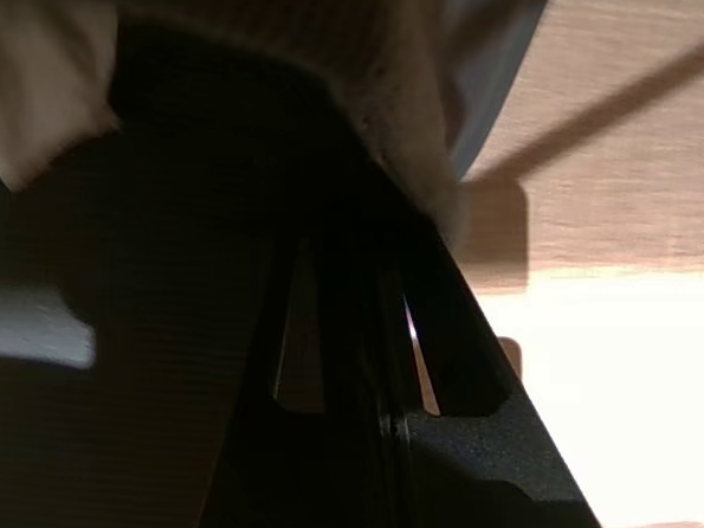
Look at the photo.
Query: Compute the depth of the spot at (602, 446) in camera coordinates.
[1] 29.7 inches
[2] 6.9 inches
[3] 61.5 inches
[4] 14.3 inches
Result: 2
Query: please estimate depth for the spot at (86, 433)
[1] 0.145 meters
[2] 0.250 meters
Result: 1
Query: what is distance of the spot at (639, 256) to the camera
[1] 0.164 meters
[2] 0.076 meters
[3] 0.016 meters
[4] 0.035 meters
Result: 1
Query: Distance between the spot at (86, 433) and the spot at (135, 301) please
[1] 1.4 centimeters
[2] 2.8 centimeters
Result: 2
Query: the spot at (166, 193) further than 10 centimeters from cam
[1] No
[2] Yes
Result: 2
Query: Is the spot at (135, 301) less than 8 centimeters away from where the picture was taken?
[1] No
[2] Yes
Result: 1
